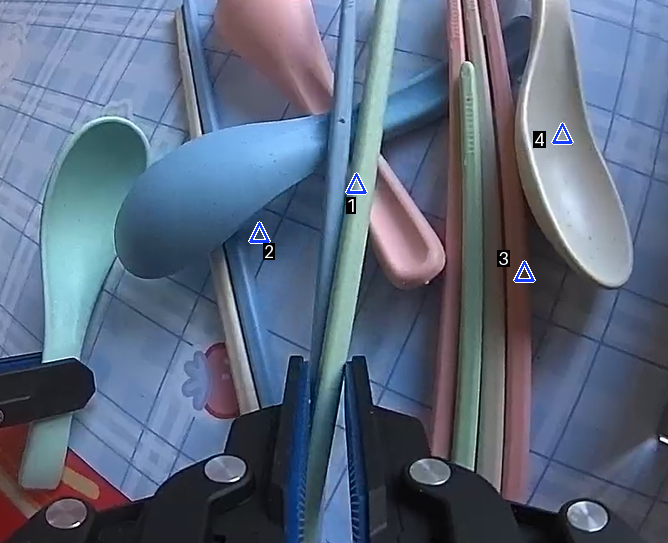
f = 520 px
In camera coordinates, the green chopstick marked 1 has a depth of 13.0 centimetres.
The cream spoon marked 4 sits 12.6 centimetres from the camera.
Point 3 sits 12.6 centimetres from the camera.
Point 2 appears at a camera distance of 16.3 centimetres.
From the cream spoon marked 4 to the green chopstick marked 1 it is 5.8 centimetres.
